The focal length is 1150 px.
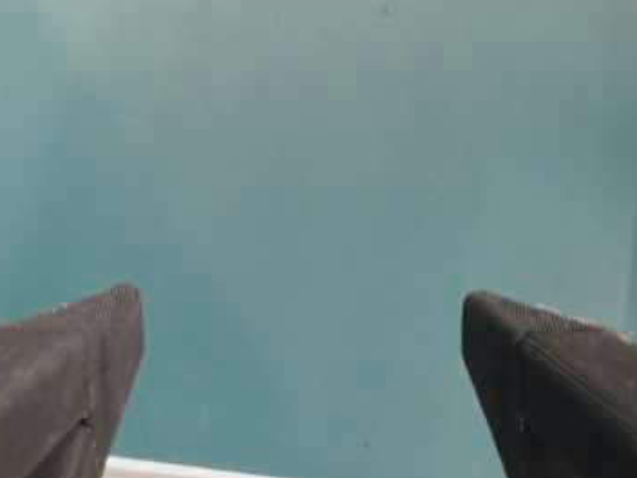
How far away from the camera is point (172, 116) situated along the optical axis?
0.996ft

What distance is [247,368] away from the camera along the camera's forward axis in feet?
0.906

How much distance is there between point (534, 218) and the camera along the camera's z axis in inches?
11.75

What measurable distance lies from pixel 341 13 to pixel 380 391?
0.109 meters

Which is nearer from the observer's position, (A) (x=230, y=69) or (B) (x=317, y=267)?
(B) (x=317, y=267)

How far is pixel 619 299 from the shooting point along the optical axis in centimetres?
29.1

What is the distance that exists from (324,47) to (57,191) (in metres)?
0.083

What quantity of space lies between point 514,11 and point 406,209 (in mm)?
71

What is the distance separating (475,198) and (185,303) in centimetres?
8.0

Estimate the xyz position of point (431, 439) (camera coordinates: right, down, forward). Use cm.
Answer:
(2.7, 4.7, 27.2)

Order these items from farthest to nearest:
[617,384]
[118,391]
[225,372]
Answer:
1. [225,372]
2. [118,391]
3. [617,384]

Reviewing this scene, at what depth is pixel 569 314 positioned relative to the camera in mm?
288

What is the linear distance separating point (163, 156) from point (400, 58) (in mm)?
71

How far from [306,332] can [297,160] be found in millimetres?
48

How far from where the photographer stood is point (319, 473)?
0.267 metres

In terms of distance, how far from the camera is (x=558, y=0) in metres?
0.329

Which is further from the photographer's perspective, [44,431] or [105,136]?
[105,136]

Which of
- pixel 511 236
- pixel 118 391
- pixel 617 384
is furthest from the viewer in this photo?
pixel 511 236

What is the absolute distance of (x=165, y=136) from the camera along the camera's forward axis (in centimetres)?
30.1

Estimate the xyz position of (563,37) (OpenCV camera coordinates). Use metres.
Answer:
(0.068, -0.056, 0.324)

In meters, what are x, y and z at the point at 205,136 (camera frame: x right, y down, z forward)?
(-0.030, -0.027, 0.302)

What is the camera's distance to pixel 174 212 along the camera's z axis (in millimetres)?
292

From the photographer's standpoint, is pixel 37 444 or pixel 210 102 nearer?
pixel 37 444
